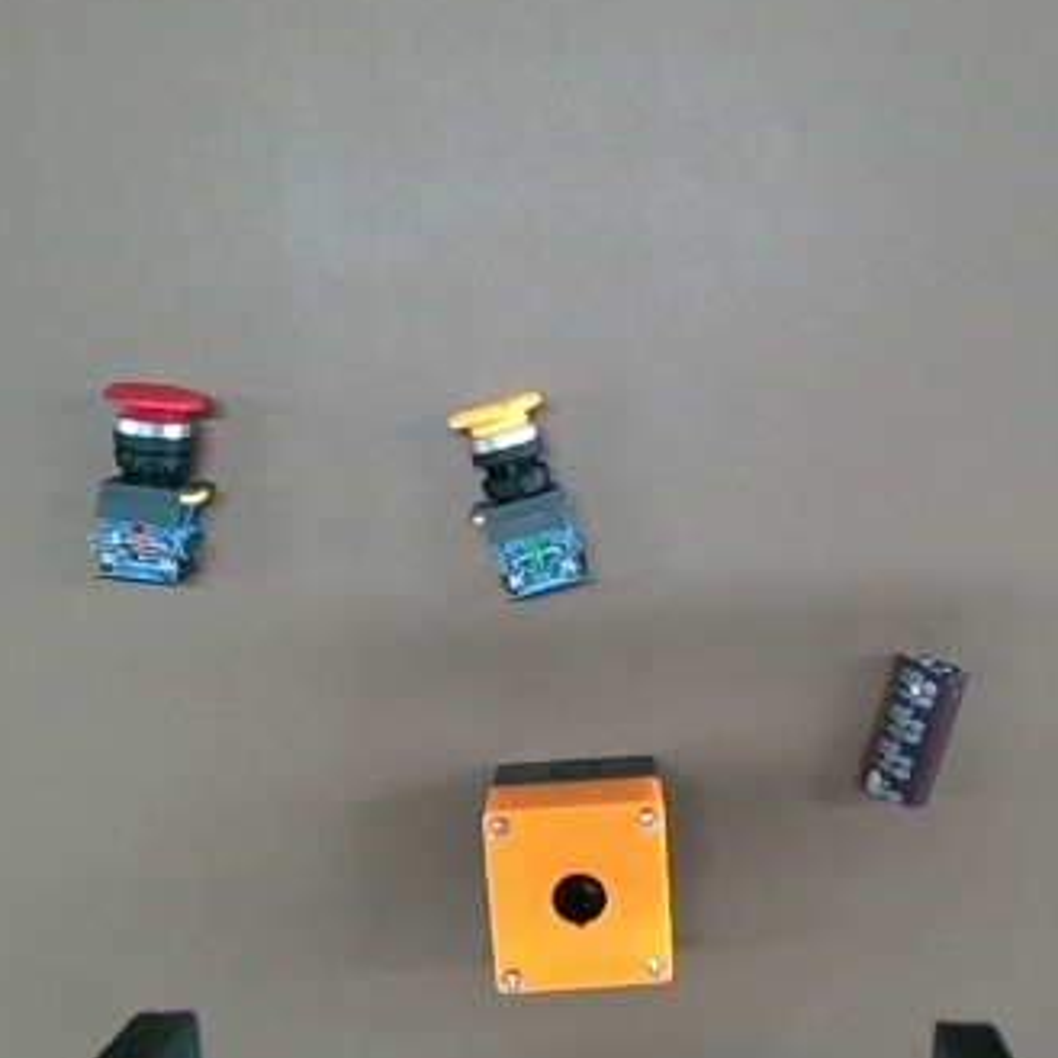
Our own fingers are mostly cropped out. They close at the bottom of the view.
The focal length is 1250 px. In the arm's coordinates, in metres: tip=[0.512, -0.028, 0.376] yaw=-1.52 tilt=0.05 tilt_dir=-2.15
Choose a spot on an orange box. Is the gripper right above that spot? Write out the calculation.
Orange box: at (570, 828)
Going straight down, the gripper lands at: (590, 609)
Gap right in the picture ≈ -0.009 m
Gap up in the picture ≈ -0.079 m
Picture right, in the arm's axes = (cos(yaw), sin(yaw)) = (cos(-1.52), sin(-1.52)) = (0.051, -0.999)
Picture up, in the arm's axes = (-sin(yaw), cos(yaw)) = (0.999, 0.051)
Move = gap right * picture right + gap up * picture up = -0.009 * (0.051, -0.999) + (-0.079) * (0.999, 0.051) = (-0.079, 0.005) m
New position = tip + move = (0.512, -0.028) + (-0.079, 0.005) = (0.433, -0.023) m
Distance to move = sqrt((-0.079)^2 + 0.005^2) = 0.079 m
Lined up (within 0.02 m)? 0.079 >= 0.02, so no
